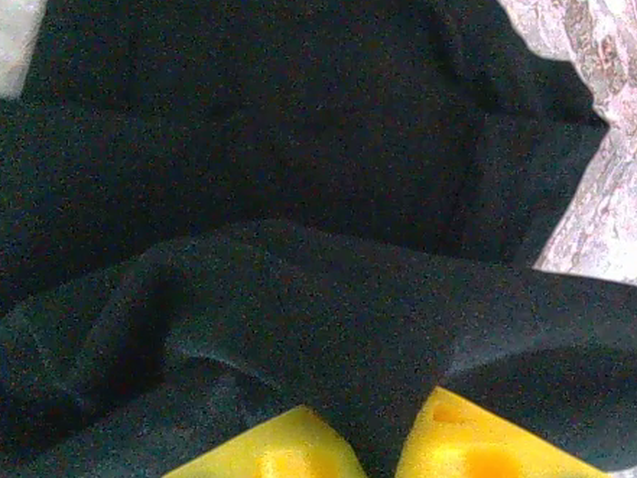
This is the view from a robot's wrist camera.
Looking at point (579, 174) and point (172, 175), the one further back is point (579, 174).
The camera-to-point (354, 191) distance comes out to 10.2 inches.
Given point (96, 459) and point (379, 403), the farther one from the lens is point (96, 459).
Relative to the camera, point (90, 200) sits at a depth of 7.7 inches.
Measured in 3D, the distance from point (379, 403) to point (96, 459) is 4.7 inches.
